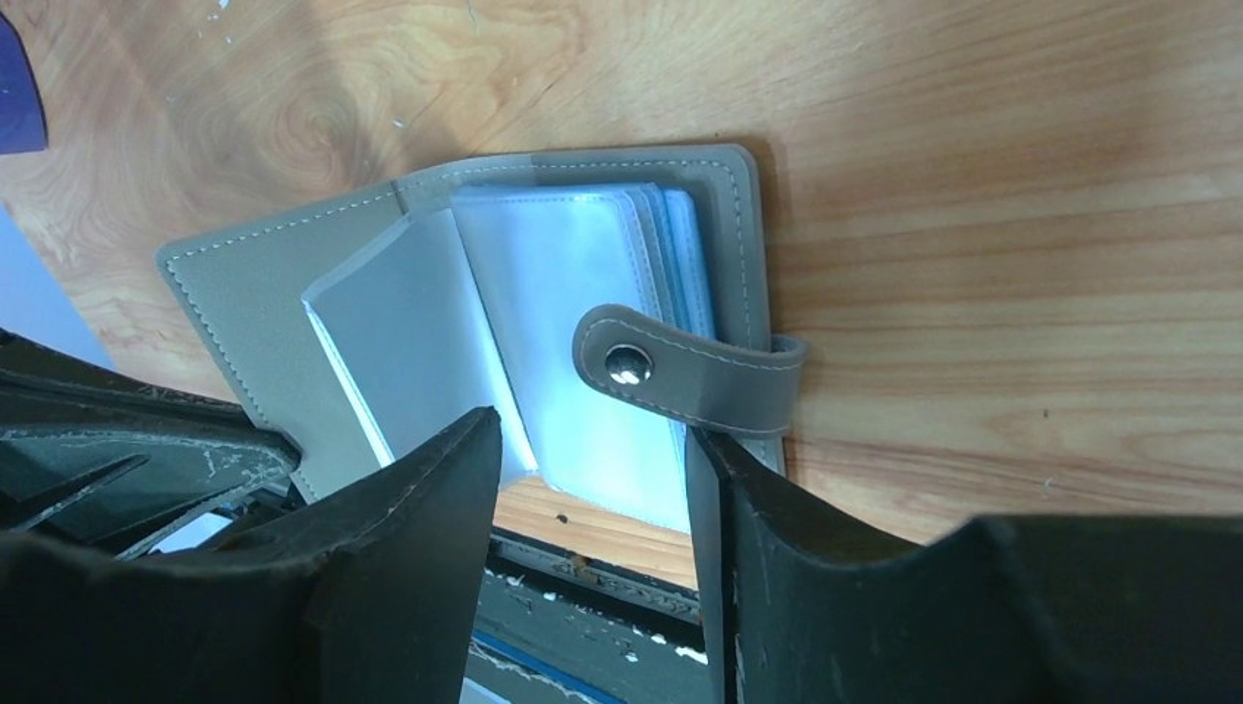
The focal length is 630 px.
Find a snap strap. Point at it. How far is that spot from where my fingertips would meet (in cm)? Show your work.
Where the fingertips would meet: pixel (590, 425), depth ≈ 14.9 cm
Snap strap: pixel (667, 367), depth ≈ 12.3 cm
Ahead = object depth - fingertip depth = 12.3 - 14.9 = -2.6 cm
Right of the fingertips ≈ 1.6 cm
Down from the fingertips ≈ -1.4 cm
Distance = sqrt(ahead^2 + right^2 + down^2) = sqrt((-2.6)^2 + 1.6^2 + (-1.4)^2) = 3.4 cm
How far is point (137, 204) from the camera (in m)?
0.33
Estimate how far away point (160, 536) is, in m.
0.18
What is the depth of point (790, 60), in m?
0.11
